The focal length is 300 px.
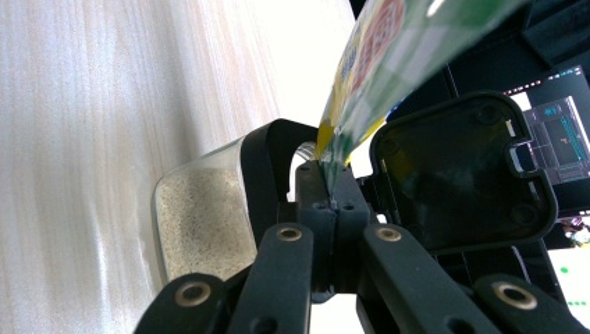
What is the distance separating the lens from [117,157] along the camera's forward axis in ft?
0.484

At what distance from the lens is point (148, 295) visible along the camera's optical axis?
0.140 m

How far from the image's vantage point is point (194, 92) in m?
0.202

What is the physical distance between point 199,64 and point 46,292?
16.0cm

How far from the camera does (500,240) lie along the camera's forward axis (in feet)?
0.467

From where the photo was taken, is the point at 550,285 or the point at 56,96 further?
the point at 550,285

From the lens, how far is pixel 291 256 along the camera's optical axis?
6.3 centimetres

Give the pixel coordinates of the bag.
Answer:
[388, 63]

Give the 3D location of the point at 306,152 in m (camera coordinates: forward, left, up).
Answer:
(0.128, -0.005, 0.006)

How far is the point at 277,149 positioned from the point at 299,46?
28.7 centimetres

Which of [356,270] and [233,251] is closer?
[356,270]

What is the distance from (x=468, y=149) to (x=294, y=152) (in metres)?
0.097

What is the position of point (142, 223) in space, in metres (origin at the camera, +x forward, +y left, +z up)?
(0.148, 0.075, -0.028)

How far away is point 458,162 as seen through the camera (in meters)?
0.154

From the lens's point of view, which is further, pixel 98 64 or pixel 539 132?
pixel 539 132

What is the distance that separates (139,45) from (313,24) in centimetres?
30.8

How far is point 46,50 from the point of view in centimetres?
13.6

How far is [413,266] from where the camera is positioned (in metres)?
0.060
